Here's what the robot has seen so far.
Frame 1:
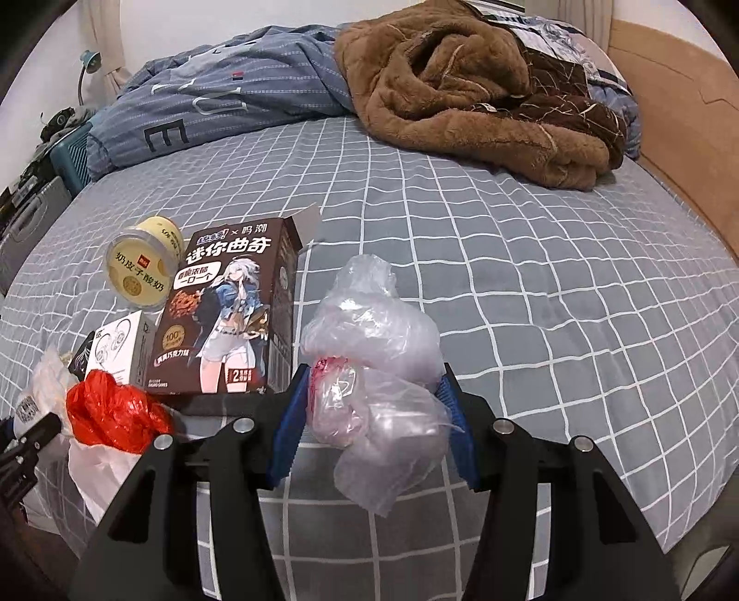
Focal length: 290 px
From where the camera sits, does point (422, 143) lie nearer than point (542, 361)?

nope

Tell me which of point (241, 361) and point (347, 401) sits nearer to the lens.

point (347, 401)

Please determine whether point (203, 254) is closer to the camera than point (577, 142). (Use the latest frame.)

yep

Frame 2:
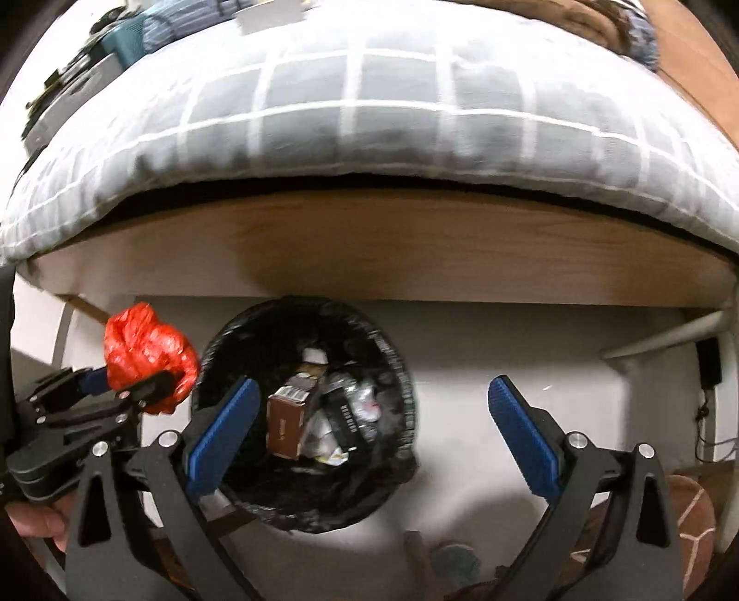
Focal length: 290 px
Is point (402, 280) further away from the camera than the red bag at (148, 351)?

yep

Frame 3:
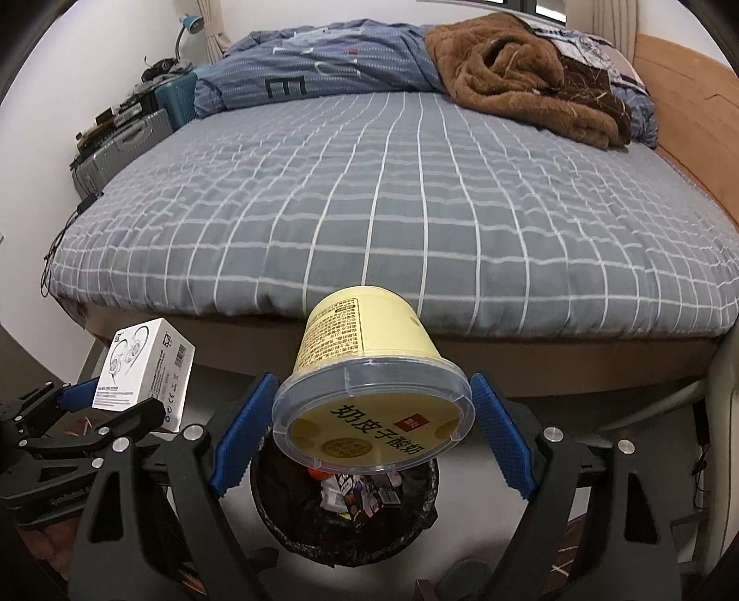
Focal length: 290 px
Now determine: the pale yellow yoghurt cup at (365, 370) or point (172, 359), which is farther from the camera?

point (172, 359)

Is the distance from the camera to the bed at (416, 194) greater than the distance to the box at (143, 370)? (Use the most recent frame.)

yep

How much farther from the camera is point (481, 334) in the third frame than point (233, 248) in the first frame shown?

5.3 centimetres

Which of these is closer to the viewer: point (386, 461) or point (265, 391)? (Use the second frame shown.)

point (386, 461)

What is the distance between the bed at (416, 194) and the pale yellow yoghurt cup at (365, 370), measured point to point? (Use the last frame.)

about 24.2 centimetres

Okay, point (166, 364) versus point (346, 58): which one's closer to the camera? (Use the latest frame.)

point (166, 364)

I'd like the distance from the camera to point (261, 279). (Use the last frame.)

about 24.6 centimetres

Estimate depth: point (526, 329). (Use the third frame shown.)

about 23.7 centimetres

